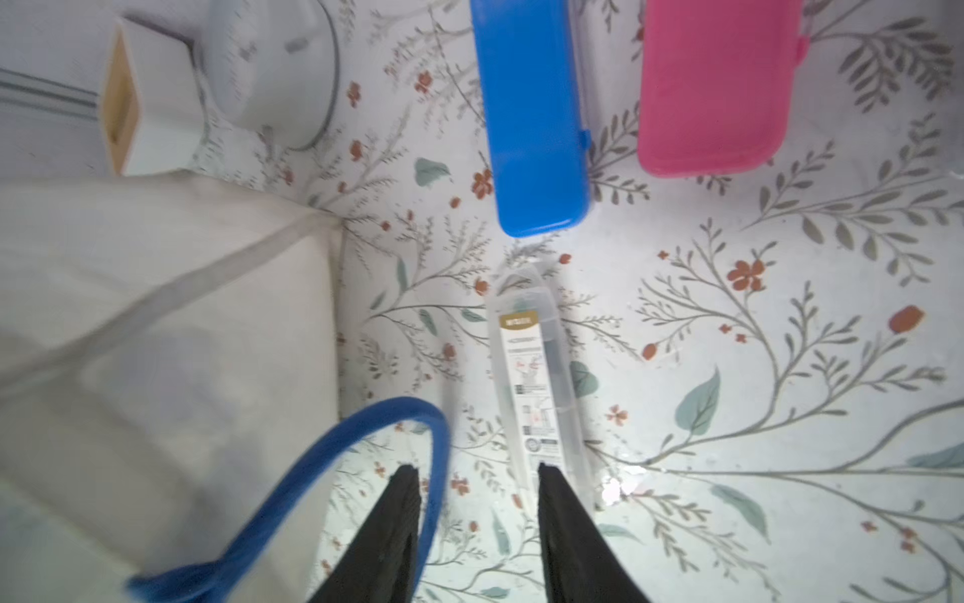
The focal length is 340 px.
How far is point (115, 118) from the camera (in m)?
0.447
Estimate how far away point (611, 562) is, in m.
0.063
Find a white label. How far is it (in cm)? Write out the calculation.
Position in the image: (532, 377)
Endpoints: (513, 405), (553, 397)
Apparent size = sqrt((553 - 513)^2 + (405 - 397)^2) = 41 px
Physical size ≈ 2.4 cm
Distance = focal length * physical size / apparent size = 340 * 2.4 / 41 = 19.9 cm
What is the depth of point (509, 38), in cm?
17.9
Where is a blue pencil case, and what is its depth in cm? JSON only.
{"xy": [536, 115], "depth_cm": 17.5}
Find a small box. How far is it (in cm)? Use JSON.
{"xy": [146, 99], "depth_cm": 38.0}
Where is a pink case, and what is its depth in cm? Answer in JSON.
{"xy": [720, 88], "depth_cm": 13.3}
